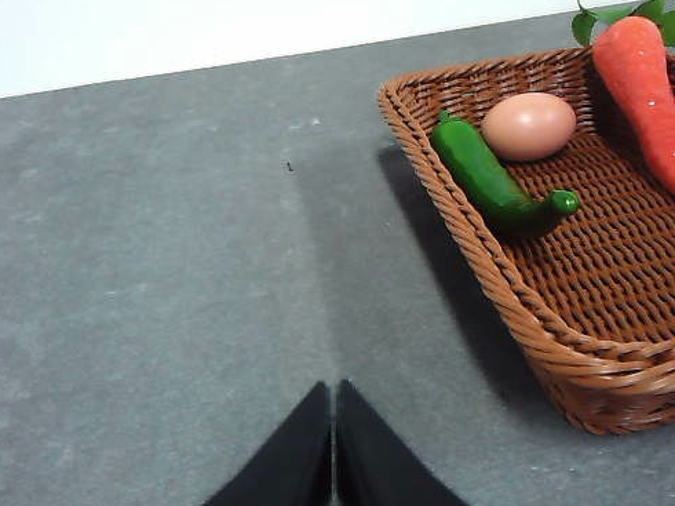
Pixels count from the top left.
**How wide must the gripper open to fit around the egg?**
I'd estimate 2.4 inches.

**Straight-line distance, the wicker basket @ 631,309 to the green vegetable @ 511,213?**
Just about 3.0 inches.

